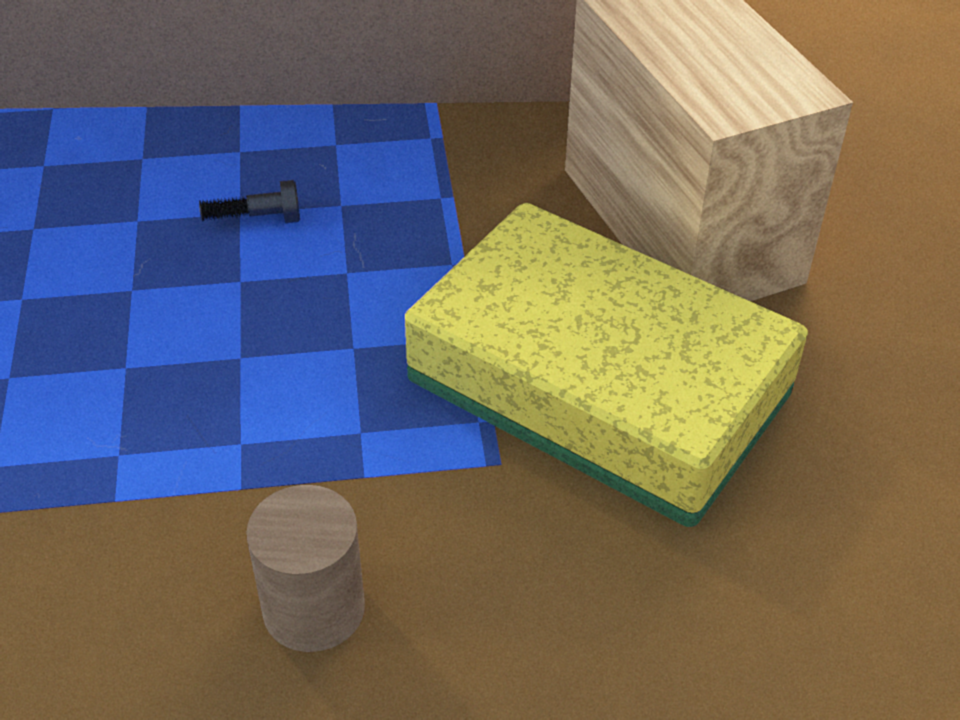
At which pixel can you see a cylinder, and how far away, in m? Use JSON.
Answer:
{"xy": [307, 567], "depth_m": 0.325}

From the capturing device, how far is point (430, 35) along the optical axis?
50.0 centimetres

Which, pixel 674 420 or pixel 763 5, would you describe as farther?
pixel 763 5

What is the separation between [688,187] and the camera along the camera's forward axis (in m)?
0.406

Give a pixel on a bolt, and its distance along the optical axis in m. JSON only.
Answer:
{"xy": [256, 205], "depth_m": 0.462}

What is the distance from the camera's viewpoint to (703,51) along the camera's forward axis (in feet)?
1.364

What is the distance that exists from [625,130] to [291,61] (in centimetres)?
14.6

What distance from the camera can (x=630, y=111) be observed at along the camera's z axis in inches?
16.87

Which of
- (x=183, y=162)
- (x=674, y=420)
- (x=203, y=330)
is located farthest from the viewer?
(x=183, y=162)

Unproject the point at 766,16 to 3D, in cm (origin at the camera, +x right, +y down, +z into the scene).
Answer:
(12.5, -14.9, 56.9)

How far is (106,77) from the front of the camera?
20.03 inches

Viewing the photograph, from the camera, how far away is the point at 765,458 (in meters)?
0.398

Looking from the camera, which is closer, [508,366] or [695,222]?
[508,366]

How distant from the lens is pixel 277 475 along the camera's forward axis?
391 mm

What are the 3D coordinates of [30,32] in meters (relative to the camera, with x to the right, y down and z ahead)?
(-0.169, -0.123, 0.493)

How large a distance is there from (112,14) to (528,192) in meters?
0.169

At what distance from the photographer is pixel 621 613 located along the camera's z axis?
14.14 inches

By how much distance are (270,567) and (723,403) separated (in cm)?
13.6
